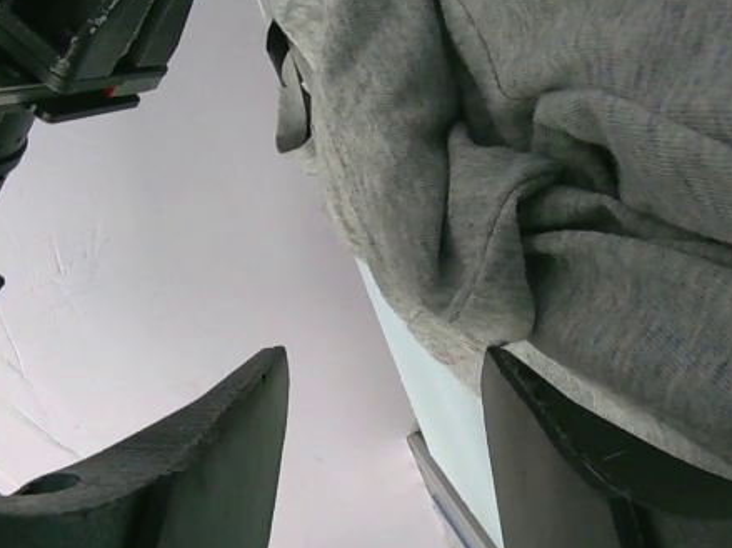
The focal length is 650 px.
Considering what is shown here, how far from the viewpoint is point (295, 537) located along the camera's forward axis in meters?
0.618

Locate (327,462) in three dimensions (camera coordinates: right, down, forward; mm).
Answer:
(-39, 173, 602)

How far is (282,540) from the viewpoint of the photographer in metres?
0.615

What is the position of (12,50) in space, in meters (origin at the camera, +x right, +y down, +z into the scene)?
(-0.105, -0.066, 0.202)

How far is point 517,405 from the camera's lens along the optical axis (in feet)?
0.371

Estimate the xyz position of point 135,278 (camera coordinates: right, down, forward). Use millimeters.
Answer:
(-178, 4, 507)

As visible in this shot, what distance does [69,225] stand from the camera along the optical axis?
484 mm

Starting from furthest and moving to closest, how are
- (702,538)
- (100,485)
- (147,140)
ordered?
(147,140) > (100,485) > (702,538)

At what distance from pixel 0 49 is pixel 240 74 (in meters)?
0.291

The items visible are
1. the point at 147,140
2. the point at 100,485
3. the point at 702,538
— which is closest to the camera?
the point at 702,538

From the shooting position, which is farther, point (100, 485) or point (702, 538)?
point (100, 485)

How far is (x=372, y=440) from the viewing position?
0.607 metres

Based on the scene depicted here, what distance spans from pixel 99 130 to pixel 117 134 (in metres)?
0.012

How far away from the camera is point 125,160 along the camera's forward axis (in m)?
0.481

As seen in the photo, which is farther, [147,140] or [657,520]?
[147,140]

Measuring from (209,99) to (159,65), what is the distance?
0.886 ft

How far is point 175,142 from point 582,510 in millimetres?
458

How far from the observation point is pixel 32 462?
0.528 m

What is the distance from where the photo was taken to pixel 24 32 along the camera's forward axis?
0.200 m

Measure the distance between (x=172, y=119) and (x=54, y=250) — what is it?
12.8 cm

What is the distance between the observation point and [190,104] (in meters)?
0.481

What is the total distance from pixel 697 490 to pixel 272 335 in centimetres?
49.5

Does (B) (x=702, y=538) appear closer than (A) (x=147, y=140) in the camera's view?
Yes
